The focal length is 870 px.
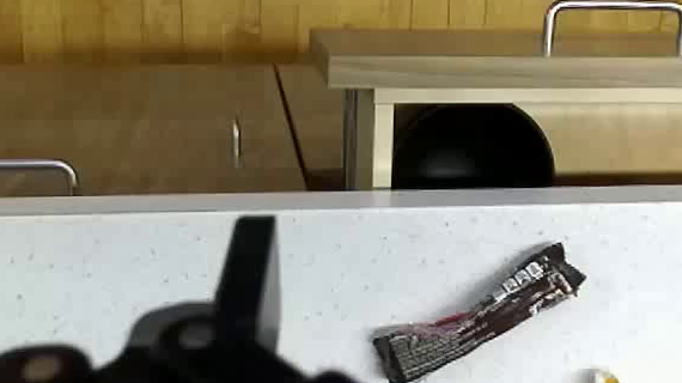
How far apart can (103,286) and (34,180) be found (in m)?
0.14

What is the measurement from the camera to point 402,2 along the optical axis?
4.345ft

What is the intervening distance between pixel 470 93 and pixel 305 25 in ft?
2.58

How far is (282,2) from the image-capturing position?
1.30 m

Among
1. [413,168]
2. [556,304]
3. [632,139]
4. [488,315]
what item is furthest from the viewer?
[632,139]

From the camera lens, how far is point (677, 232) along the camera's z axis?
1.759 ft

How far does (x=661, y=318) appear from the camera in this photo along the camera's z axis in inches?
21.71

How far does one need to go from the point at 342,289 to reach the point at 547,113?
245 mm

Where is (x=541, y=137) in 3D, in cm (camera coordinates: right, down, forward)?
(14.0, -3.8, 60.8)

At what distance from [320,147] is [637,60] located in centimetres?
30.7

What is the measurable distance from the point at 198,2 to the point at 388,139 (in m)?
0.81

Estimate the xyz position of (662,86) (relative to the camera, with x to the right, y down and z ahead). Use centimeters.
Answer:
(20.7, -6.8, 56.0)

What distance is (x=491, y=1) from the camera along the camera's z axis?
1.34 m

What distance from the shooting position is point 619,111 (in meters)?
0.67

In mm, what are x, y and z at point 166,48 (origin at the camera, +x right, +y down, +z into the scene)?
(-261, -215, 1303)

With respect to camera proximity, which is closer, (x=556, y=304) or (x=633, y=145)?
(x=556, y=304)

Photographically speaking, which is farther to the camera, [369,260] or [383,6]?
[383,6]

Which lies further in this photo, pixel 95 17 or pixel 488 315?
pixel 95 17

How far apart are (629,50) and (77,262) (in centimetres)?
38.3

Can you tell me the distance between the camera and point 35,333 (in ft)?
1.66

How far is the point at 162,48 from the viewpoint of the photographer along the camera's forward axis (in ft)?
4.27

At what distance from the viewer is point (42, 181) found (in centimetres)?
60.1

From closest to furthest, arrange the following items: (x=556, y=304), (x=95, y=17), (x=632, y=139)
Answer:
(x=556, y=304)
(x=632, y=139)
(x=95, y=17)
